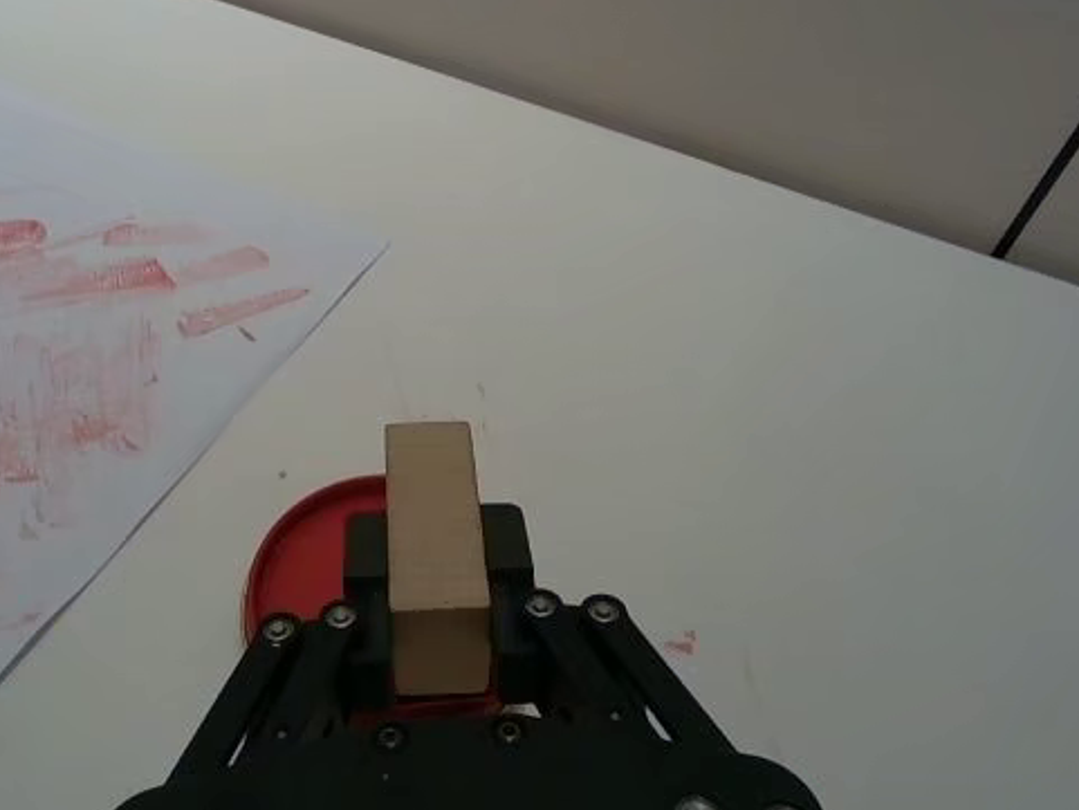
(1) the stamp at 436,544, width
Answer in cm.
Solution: Approximately 1.7 centimeters.
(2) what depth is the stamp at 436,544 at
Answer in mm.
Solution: Approximately 155 millimeters.
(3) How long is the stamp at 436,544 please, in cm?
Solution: Approximately 4.9 centimeters.
